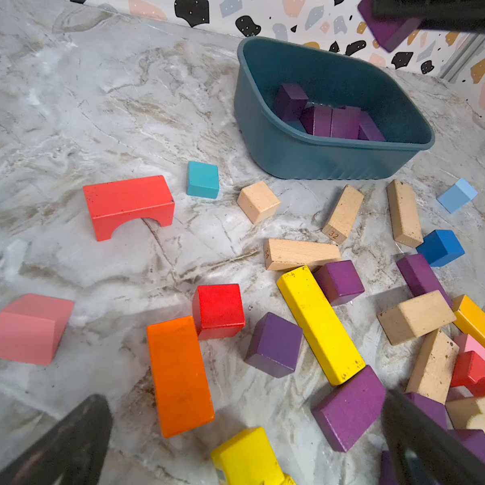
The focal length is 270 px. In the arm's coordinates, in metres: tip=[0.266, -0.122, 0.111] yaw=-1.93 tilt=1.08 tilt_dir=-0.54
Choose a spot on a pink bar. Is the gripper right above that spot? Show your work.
Pink bar: pixel (467, 344)
Where the gripper would land: (209, 417)
Offset right in the picture ≈ 0.242 m
Offset up in the picture ≈ 0.059 m
Picture right, in the arm's axes = (cos(yaw), sin(yaw)) = (cos(-1.93), sin(-1.93)) = (-0.352, -0.936)
Picture up, in the arm's axes = (-sin(yaw), cos(yaw)) = (0.936, -0.352)
Move = offset right × picture right + offset up × picture up = 0.242 × (-0.352, -0.936) + 0.059 × (0.936, -0.352) = (-0.030, -0.247) m
Goal = tip + move = (0.266, -0.122) + (-0.030, -0.247) = (0.236, -0.369) m
Distance to move = √((-0.030)² + (-0.247)²) = 0.249 m
Lined up (within 0.02 m)? 0.249 ≥ 0.02, so no
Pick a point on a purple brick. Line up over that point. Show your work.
Purple brick: pixel (346, 413)
Where the gripper would land: (209, 417)
Offset right in the picture ≈ 0.100 m
Offset up in the picture ≈ 0.004 m
Picture right, in the arm's axes = (cos(yaw), sin(yaw)) = (cos(-1.93), sin(-1.93)) = (-0.352, -0.936)
Picture up, in the arm's axes = (-sin(yaw), cos(yaw)) = (0.936, -0.352)
Move = offset right × picture right + offset up × picture up = 0.100 × (-0.352, -0.936) + 0.004 × (0.936, -0.352) = (-0.031, -0.095) m
Goal = tip + move = (0.266, -0.122) + (-0.031, -0.095) = (0.235, -0.217) m
Distance to move = √((-0.031)² + (-0.095)²) = 0.100 m
Already lined up (within 0.02 m)? 0.100 ≥ 0.02, so no
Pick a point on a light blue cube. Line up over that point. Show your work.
Light blue cube: pixel (462, 192)
Where the gripper would land: (209, 417)
Offset right in the picture ≈ 0.322 m
Offset up in the picture ≈ 0.246 m
Picture right, in the arm's axes = (cos(yaw), sin(yaw)) = (cos(-1.93), sin(-1.93)) = (-0.352, -0.936)
Picture up, in the arm's axes = (-sin(yaw), cos(yaw)) = (0.936, -0.352)
Move = offset right × picture right + offset up × picture up = 0.322 × (-0.352, -0.936) + 0.246 × (0.936, -0.352) = (0.117, -0.388) m
Goal = tip + move = (0.266, -0.122) + (0.117, -0.388) = (0.383, -0.510) m
Distance to move = √(0.117² + (-0.388)²) = 0.405 m
Already lined up (within 0.02 m)? 0.405 ≥ 0.02, so no
